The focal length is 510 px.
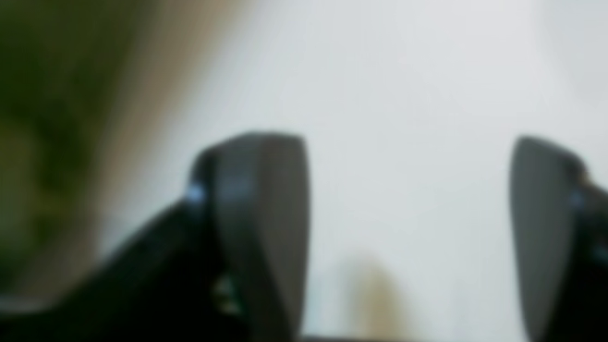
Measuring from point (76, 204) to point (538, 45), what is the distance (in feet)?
0.496

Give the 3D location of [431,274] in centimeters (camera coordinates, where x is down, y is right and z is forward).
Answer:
(3.4, 4.2, 16.4)

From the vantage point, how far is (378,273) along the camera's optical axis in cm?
16.2

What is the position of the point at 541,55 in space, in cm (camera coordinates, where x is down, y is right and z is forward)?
(-3.9, 8.0, 16.4)

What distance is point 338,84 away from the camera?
0.160 metres

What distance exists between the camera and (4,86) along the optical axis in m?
0.158

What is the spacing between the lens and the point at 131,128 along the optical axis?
16.1 cm

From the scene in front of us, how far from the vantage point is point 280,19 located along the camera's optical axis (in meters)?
0.160

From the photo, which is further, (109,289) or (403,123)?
(403,123)

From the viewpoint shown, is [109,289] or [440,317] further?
[440,317]

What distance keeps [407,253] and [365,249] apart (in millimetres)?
14

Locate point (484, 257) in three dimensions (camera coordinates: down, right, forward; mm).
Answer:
(30, 61, 165)

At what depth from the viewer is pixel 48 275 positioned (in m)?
0.161

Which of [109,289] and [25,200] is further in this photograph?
[25,200]

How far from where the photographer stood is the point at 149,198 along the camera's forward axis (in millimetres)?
162

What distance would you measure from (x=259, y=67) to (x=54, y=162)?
2.47 inches

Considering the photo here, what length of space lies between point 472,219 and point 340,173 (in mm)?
47

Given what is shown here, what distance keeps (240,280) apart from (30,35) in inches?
4.28

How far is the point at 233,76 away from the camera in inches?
6.30

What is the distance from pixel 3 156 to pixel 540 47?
0.538 ft

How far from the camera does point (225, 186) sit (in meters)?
0.083
